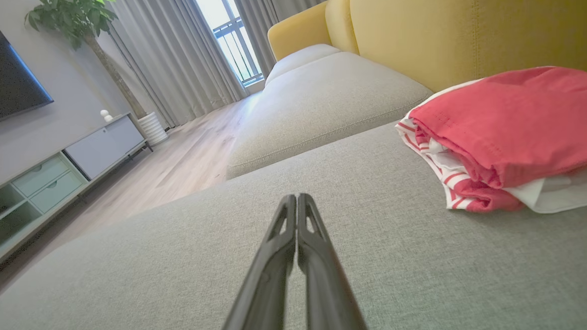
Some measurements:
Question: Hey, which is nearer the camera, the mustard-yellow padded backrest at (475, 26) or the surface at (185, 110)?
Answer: the mustard-yellow padded backrest at (475, 26)

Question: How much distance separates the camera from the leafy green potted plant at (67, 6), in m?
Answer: 2.428 m

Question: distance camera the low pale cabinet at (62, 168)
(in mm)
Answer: 1880 mm

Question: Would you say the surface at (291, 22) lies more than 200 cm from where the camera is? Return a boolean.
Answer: true

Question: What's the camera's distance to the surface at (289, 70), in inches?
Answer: 60.7 in

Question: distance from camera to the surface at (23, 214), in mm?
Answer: 1597 mm

